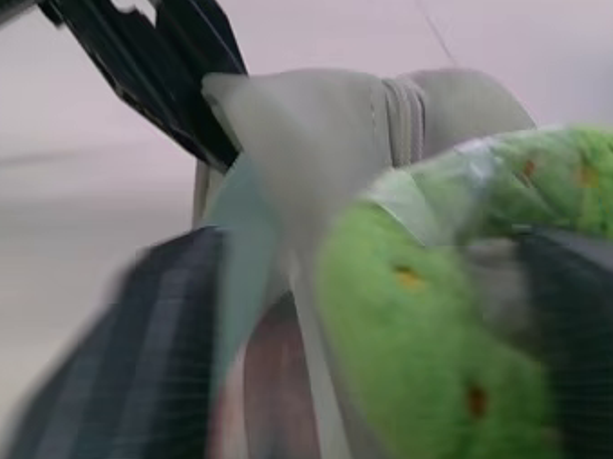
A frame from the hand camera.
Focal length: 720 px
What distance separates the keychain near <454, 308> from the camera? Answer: around 89 mm
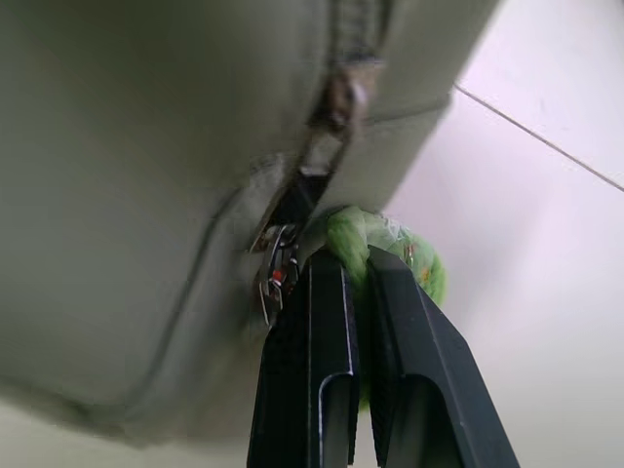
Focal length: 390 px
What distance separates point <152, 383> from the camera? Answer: around 73 mm
